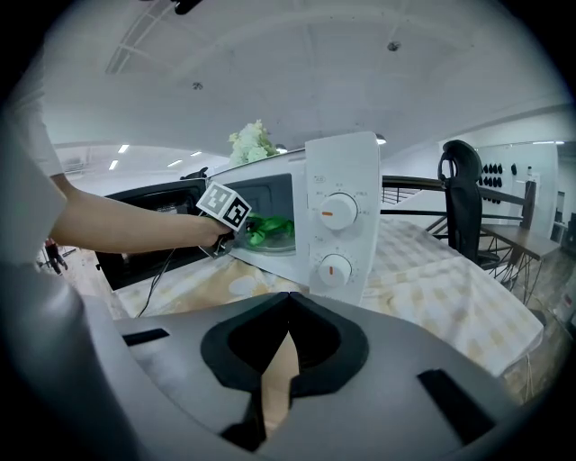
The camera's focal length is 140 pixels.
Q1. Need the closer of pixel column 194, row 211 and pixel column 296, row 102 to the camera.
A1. pixel column 194, row 211

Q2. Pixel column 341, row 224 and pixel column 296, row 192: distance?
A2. 10.2 cm

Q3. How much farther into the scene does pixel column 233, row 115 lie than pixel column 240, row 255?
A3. 272.7 cm

